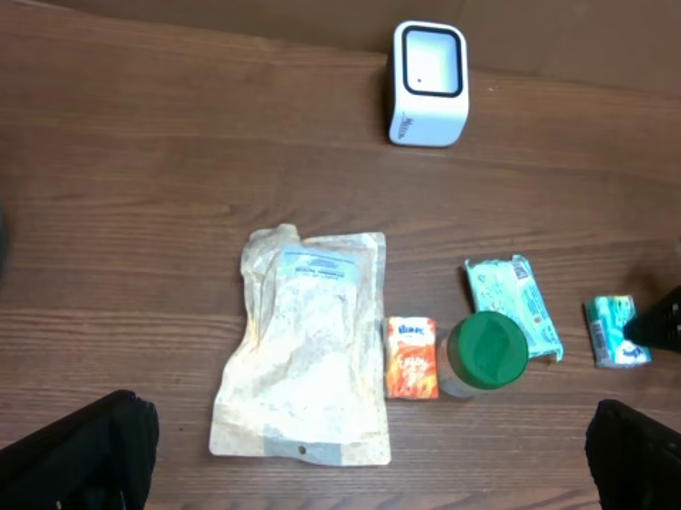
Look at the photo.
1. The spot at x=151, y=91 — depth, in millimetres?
Along the camera's viewing axis, the spot at x=151, y=91 is 546 mm out.
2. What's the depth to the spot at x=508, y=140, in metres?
The spot at x=508, y=140 is at a depth of 0.595 m.
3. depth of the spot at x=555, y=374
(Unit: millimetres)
The spot at x=555, y=374 is at a depth of 476 mm.
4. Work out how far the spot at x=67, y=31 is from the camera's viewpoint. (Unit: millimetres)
Measured from the camera, the spot at x=67, y=31 is 563 mm away.
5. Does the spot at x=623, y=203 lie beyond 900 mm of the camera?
no
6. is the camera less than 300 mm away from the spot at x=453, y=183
no
